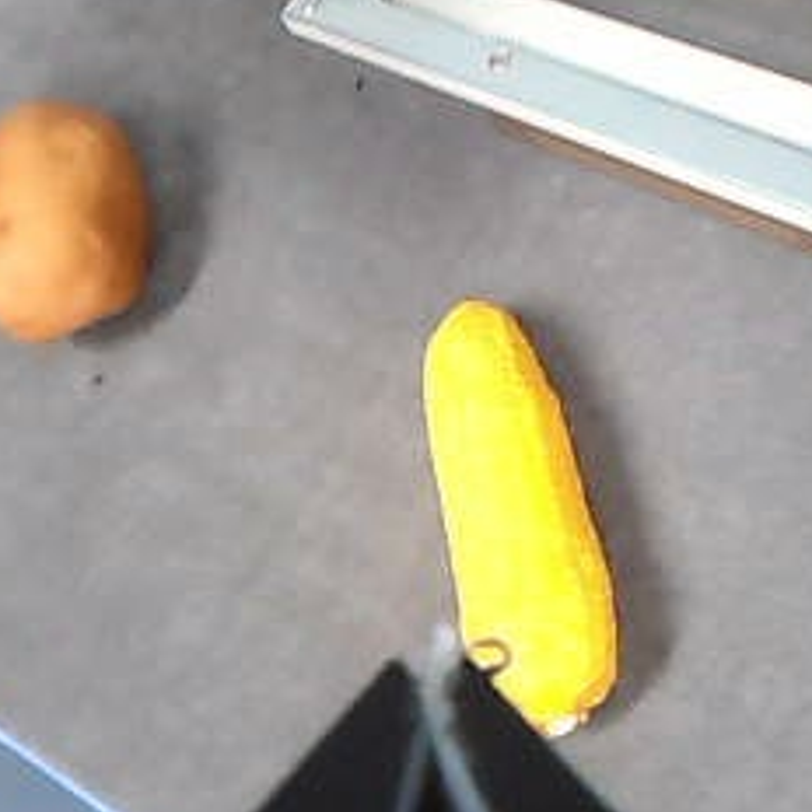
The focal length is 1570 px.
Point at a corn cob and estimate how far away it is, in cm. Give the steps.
Pixel: (530, 572)
Opposite edges: (485, 302), (556, 734)
Apparent span = √((556 − 485)² + (734 − 302)²) = 438 px
Physical span ≈ 13.2 cm
Distance = focal length × physical span / apparent span = 1570 × 13.2 / 438 = 47.3 cm
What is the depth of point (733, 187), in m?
0.45
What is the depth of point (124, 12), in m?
0.62
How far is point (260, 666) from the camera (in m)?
0.49
